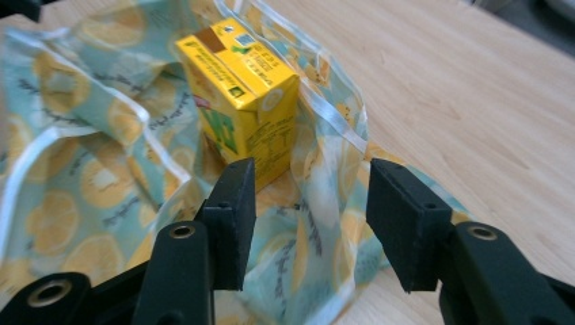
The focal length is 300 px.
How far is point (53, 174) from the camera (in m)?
0.213
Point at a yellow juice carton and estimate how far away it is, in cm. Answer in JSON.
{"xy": [243, 102], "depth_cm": 14.6}
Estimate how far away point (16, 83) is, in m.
0.193
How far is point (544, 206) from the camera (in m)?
0.240
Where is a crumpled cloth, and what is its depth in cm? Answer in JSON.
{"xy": [87, 163], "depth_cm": 22.6}
